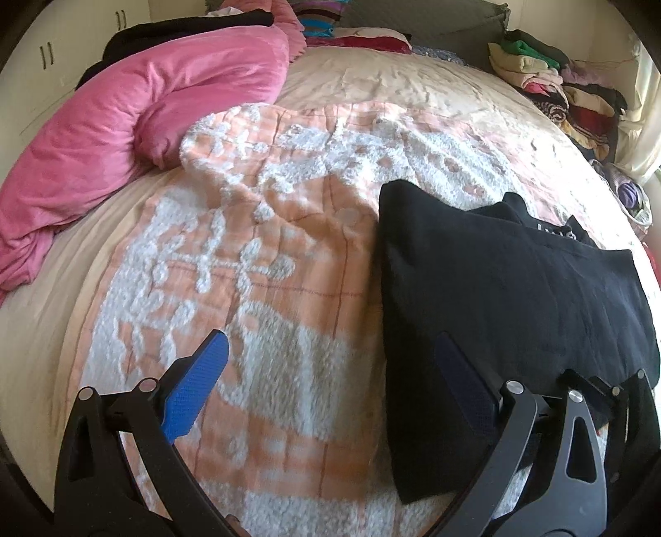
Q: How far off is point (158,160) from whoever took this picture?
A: 28.1 centimetres.
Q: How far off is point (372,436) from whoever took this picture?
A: 12.2 centimetres.
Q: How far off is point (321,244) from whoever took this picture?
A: 19.4 centimetres.
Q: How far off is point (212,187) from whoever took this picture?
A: 22.6 centimetres.
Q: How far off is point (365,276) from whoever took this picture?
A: 17.3 centimetres.
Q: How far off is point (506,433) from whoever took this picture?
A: 4.3 centimetres.
